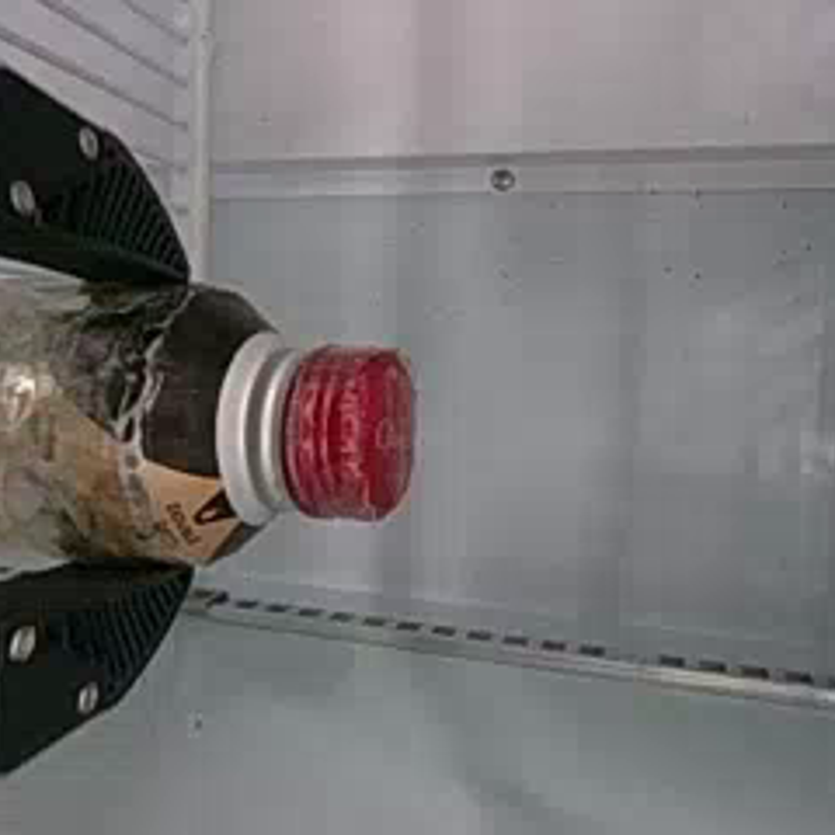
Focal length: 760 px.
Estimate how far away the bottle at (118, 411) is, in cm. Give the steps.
Physical span ≈ 6.3 cm
Endpoints: (112, 558), (124, 287)
Span in the image = √((124 − 112)² + (558 − 287)²) = 271 px
Distance = focal length × physical span ÷ span in the image = 760 × 6.3 ÷ 271 = 17.7 cm
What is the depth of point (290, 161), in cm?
32.0
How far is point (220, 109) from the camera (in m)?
0.32
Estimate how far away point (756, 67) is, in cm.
27.0
